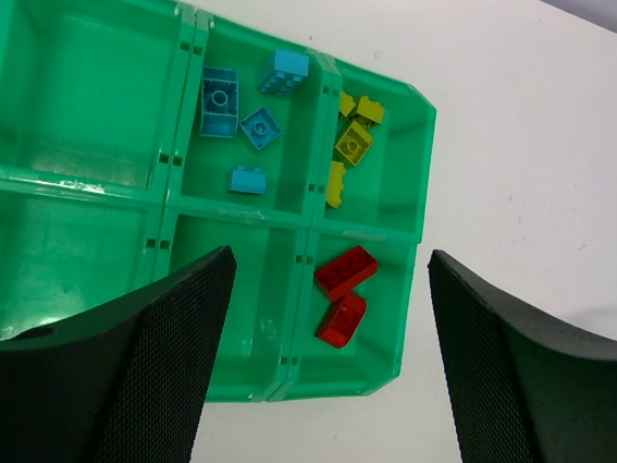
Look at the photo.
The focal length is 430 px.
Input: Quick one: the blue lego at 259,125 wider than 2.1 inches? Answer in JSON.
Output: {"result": false}
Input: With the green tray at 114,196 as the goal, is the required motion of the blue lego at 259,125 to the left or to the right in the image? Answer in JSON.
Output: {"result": "left"}
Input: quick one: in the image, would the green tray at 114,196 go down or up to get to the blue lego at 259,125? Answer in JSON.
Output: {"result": "up"}
